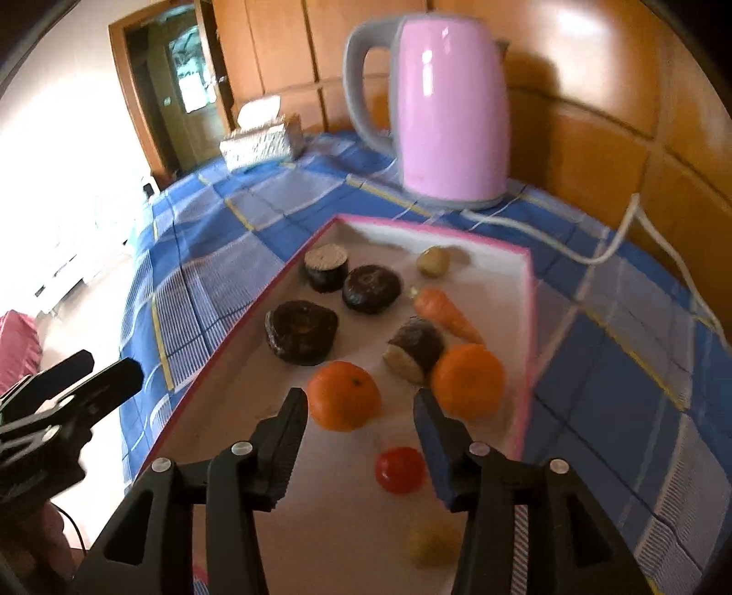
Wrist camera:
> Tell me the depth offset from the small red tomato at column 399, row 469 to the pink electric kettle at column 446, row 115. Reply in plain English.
The pink electric kettle at column 446, row 115 is 10.5 cm farther back.
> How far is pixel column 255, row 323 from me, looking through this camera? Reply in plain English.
The camera is 20.1 cm from pixel column 255, row 323.
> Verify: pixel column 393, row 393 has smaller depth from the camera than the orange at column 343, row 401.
Nope.
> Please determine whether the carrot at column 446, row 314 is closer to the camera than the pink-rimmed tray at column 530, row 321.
Nope.
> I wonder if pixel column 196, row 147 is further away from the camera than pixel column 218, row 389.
Yep.
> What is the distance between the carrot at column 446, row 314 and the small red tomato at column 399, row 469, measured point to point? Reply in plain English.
Straight line: 11.0 cm.
